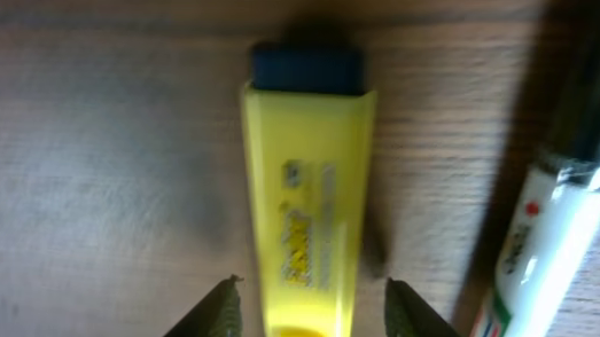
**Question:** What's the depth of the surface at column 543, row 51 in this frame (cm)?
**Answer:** 7.0

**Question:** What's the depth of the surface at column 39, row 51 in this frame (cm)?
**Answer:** 9.3

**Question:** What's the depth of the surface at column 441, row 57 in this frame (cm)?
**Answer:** 7.5

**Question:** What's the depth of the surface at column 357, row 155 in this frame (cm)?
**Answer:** 7.6

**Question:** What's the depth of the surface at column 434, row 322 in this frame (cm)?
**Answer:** 6.9

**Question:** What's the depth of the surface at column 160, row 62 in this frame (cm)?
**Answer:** 8.8

